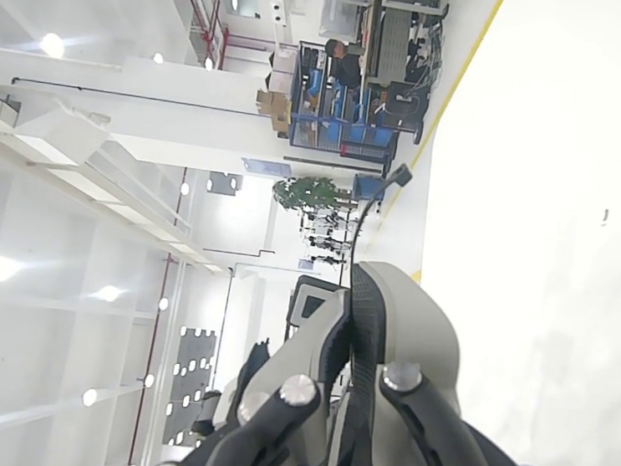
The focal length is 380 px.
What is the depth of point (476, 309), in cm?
45.5
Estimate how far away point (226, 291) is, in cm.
758.1
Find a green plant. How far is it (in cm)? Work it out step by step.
Position in the image: (296, 194)
Endpoints: (273, 193), (338, 193)
Size in the image = 338 - 273 = 65 px
True size: about 107.1 cm
Depth = focal length * true size / size in the image = 380 * 107.1 / 65 = 626.1 cm
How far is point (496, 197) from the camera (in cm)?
44.2
